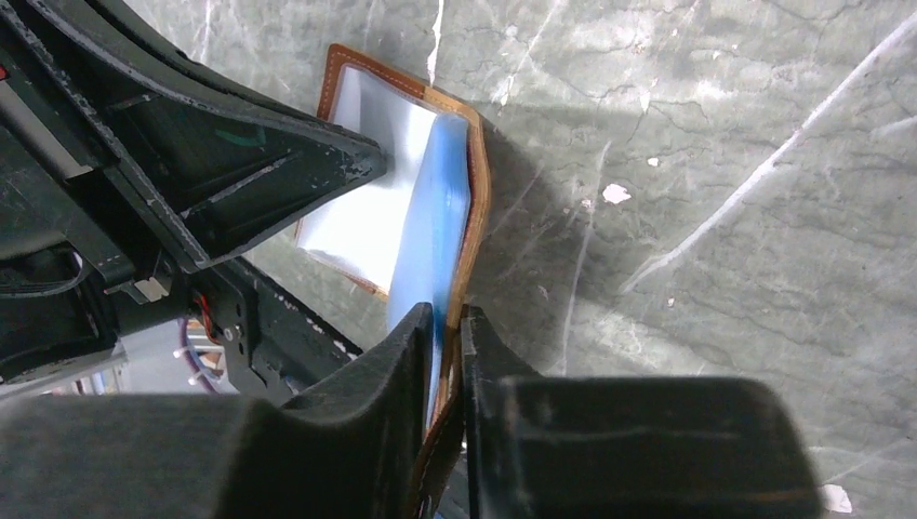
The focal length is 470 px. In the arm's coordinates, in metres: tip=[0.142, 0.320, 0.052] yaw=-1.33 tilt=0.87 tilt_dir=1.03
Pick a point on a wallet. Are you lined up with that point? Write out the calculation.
Wallet: at (376, 102)
Spot straight below the gripper: (524, 280)
Gap right in the picture: about -0.075 m
Gap up in the picture: about 0.066 m
Picture right, in the arm's axes = (cos(yaw), sin(yaw)) = (cos(-1.33), sin(-1.33)) = (0.238, -0.971)
Picture up, in the arm's axes = (-sin(yaw), cos(yaw)) = (0.971, 0.238)
Move = gap right * picture right + gap up * picture up = -0.075 * (0.238, -0.971) + 0.066 * (0.971, 0.238) = (0.046, 0.089) m
Target = tip + move = (0.142, 0.320) + (0.046, 0.089) = (0.188, 0.409) m
Length of the move = sqrt(0.046^2 + 0.089^2) = 0.100 m
Lined up (within 0.02 m)? 0.100 >= 0.02, so no
